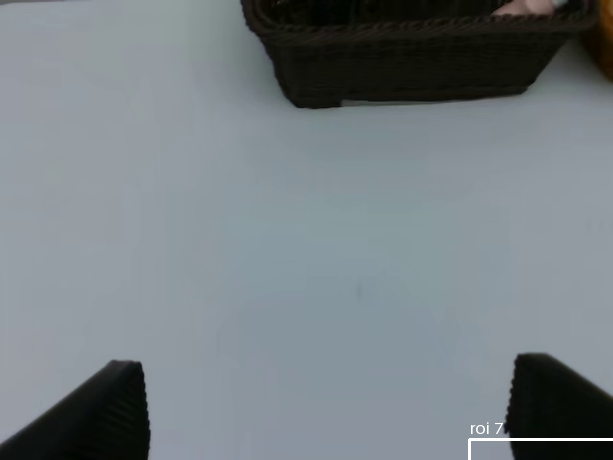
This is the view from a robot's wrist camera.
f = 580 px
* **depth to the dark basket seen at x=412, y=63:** 48.7 cm.
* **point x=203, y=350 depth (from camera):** 40.0 cm.
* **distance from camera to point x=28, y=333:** 40.2 cm.
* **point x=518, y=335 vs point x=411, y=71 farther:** Point x=411, y=71.
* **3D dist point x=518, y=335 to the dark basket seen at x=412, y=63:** 23.4 cm.
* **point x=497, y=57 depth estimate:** 49.1 cm.
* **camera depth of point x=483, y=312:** 42.4 cm.
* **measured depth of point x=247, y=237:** 45.3 cm.
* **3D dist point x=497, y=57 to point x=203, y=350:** 33.6 cm.
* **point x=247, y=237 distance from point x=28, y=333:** 16.7 cm.
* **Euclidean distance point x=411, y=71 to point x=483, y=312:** 21.2 cm.
